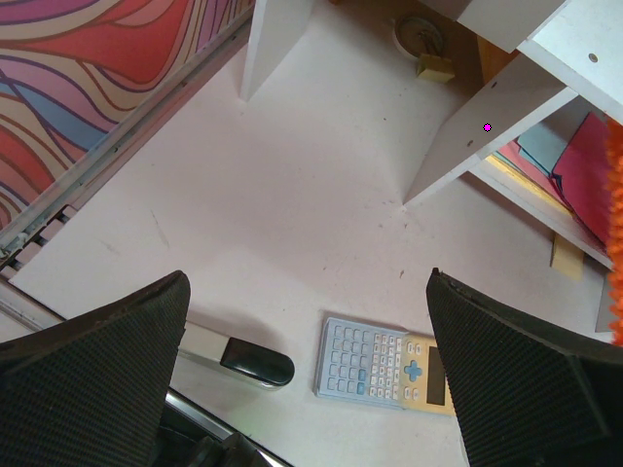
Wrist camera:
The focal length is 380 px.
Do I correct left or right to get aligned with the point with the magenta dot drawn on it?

Right for the point with the magenta dot drawn on it.

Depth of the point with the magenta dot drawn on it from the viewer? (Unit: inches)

About 14.8 inches.

